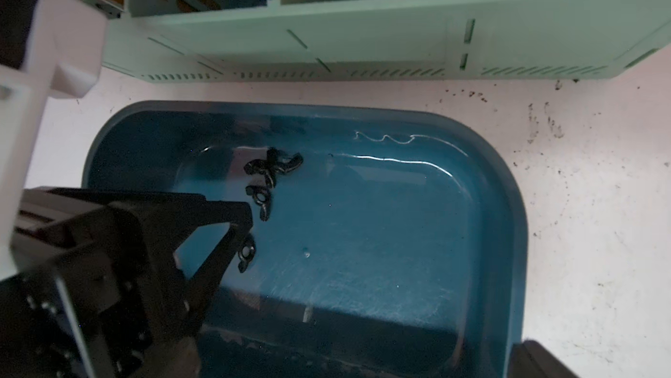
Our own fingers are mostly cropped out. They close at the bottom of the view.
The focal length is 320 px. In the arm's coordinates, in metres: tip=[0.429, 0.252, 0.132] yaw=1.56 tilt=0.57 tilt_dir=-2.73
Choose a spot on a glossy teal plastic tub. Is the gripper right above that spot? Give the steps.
Glossy teal plastic tub: at (357, 339)
Where the gripper would land: (406, 270)
Offset right in the picture ≈ -0.033 m
Offset up in the picture ≈ -0.045 m
Picture right, in the arm's axes = (cos(yaw), sin(yaw)) = (cos(1.56), sin(1.56)) = (0.011, 1.000)
Picture up, in the arm's axes = (-sin(yaw), cos(yaw)) = (-1.000, 0.011)
Move = offset right × picture right + offset up × picture up = -0.033 × (0.011, 1.000) + (-0.045) × (-1.000, 0.011) = (0.045, -0.033) m
Target = tip + move = (0.429, 0.252) + (0.045, -0.033) = (0.474, 0.219) m
Distance to move = √(0.045² + (-0.033)²) = 0.056 m
Lined up (within 0.02 m)? 0.056 ≥ 0.02, so no
